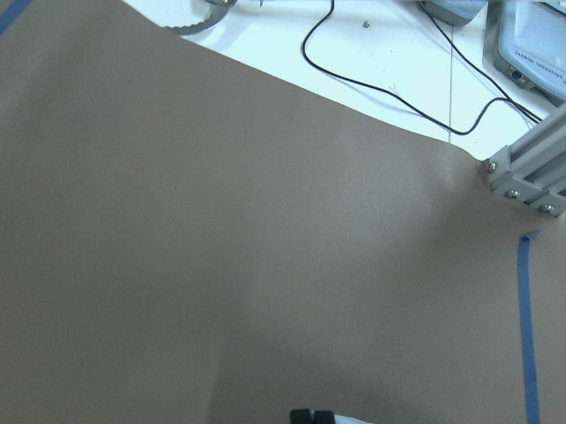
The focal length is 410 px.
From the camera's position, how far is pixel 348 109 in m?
0.329

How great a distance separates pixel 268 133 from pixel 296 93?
0.162 ft

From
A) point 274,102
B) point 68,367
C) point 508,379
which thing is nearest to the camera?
point 68,367

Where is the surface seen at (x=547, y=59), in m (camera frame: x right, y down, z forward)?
(0.399, -0.234, 0.616)

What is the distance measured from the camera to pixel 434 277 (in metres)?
0.281

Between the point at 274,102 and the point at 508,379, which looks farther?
the point at 274,102

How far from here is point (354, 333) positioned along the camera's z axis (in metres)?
0.246

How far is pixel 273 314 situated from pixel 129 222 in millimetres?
98

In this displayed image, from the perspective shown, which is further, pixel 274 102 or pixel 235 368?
pixel 274 102

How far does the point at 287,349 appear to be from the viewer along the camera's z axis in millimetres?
230

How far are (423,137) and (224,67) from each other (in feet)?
0.549

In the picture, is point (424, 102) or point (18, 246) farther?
point (424, 102)

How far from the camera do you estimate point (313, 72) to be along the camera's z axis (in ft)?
1.615

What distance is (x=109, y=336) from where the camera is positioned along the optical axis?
20.7 cm

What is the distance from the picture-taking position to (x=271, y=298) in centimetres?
24.1

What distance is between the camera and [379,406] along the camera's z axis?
231 millimetres

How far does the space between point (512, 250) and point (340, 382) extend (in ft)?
0.584

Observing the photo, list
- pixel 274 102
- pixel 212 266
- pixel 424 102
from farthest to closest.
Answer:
pixel 424 102
pixel 274 102
pixel 212 266

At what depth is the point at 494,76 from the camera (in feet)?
1.967

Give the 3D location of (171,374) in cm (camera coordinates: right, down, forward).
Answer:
(-5.7, 8.1, 20.8)

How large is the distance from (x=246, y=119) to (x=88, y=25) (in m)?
0.128

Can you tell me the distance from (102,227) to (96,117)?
0.076 m

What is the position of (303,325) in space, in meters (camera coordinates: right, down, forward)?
(0.012, 0.065, 0.239)
